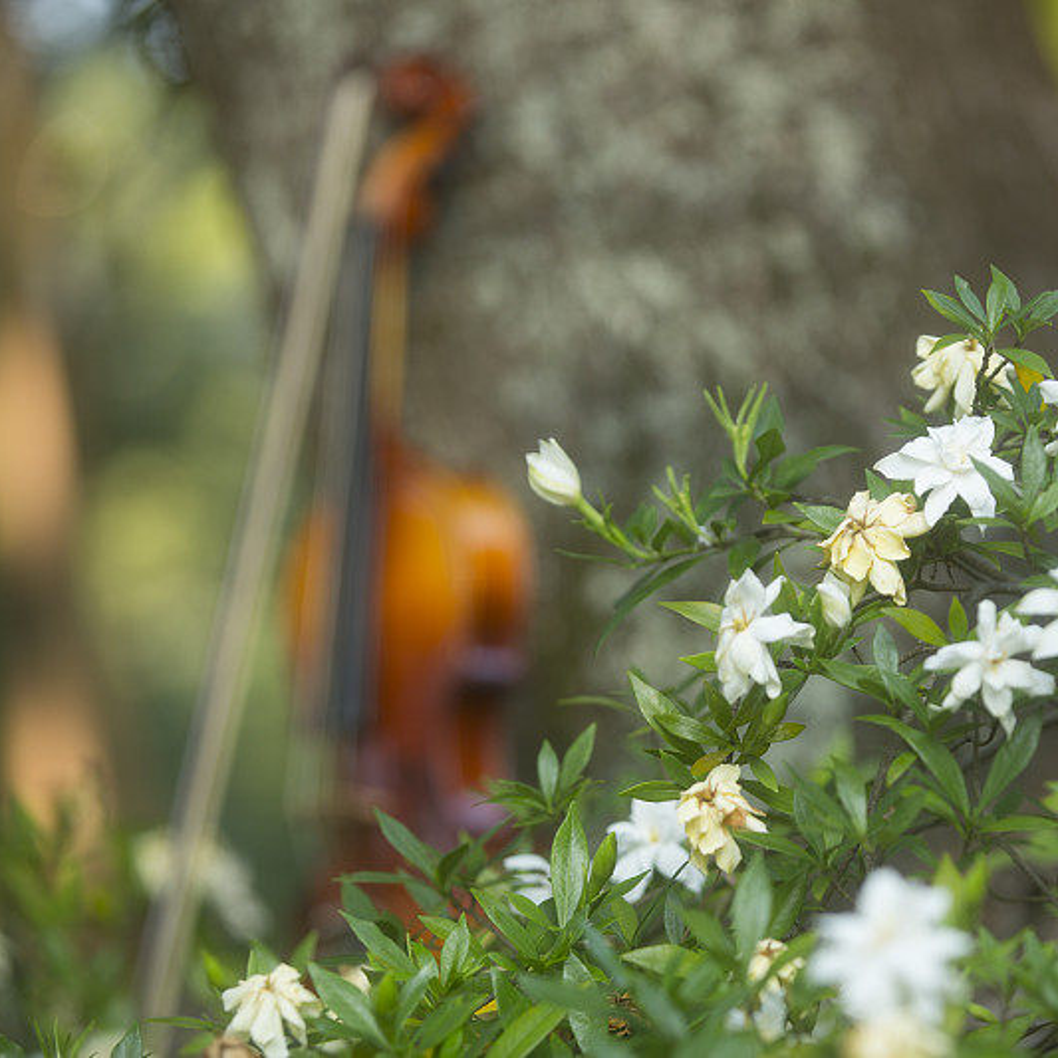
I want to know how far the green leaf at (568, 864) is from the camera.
59.7 centimetres.
